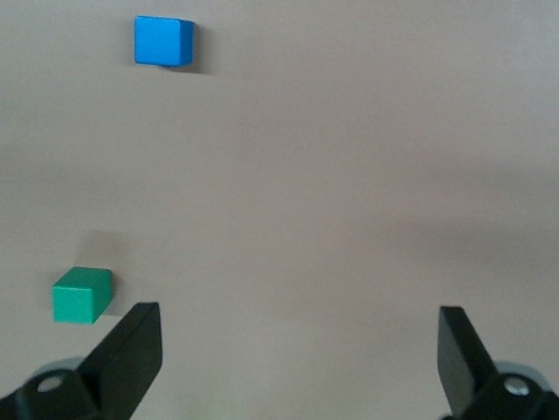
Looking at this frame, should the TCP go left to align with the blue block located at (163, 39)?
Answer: yes
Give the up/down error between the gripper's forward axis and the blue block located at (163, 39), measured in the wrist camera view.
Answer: 131 mm up in the wrist view.
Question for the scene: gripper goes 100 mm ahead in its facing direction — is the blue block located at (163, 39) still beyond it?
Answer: yes
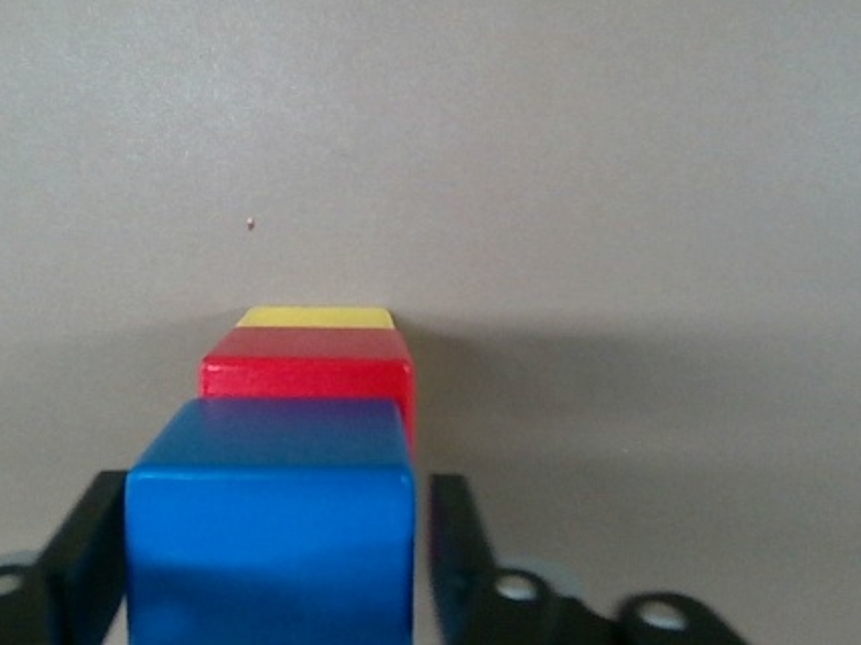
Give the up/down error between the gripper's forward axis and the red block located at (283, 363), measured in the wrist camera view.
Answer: 27 mm up in the wrist view.
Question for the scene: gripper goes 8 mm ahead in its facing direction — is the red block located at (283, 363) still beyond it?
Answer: yes
